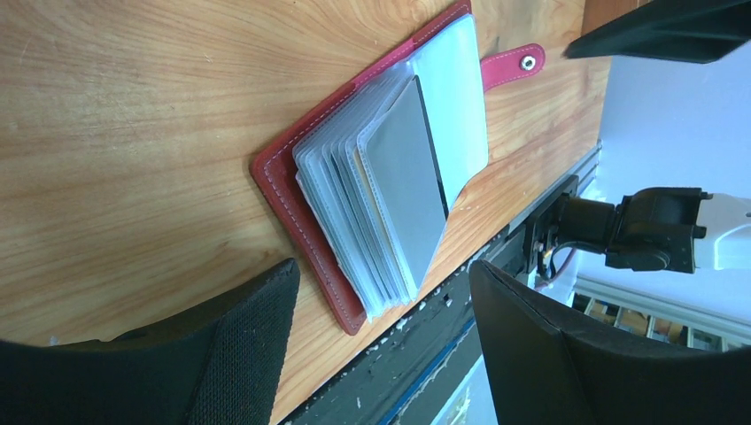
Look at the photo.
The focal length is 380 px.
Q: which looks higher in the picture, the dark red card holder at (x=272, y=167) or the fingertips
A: The dark red card holder at (x=272, y=167)
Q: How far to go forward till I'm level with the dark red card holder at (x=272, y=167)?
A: Approximately 1.4cm
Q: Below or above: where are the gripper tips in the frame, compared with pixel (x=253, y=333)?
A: Above
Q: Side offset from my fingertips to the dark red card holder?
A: Left by 3.7cm
